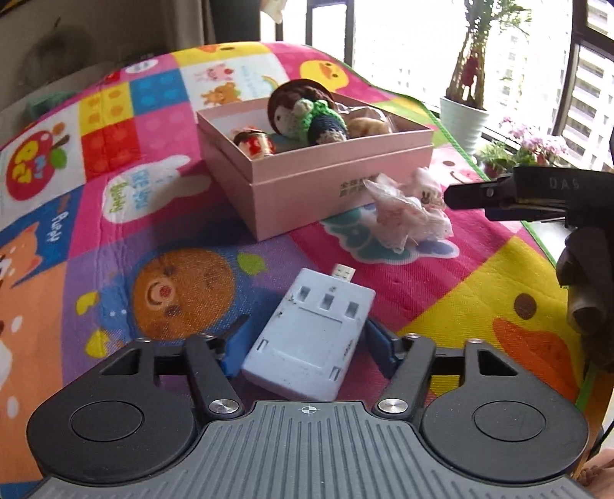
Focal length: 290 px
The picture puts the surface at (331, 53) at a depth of 245 cm.
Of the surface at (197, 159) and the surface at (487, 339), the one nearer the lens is the surface at (487, 339).
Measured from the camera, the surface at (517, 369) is 6 cm away.
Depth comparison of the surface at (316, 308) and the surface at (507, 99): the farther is the surface at (507, 99).
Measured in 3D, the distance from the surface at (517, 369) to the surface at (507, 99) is 217 cm.
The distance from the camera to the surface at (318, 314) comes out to 14 cm.
